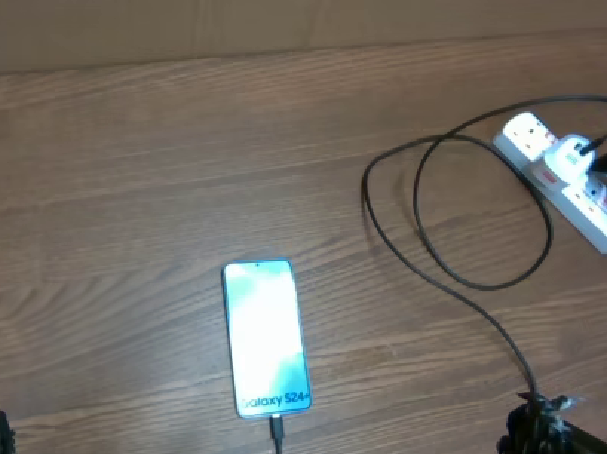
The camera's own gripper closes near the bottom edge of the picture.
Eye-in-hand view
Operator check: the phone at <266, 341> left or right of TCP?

right

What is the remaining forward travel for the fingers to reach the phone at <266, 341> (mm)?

approx. 338 millimeters

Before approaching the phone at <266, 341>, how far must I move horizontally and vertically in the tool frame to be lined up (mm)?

20 millimeters right; 214 millimeters down

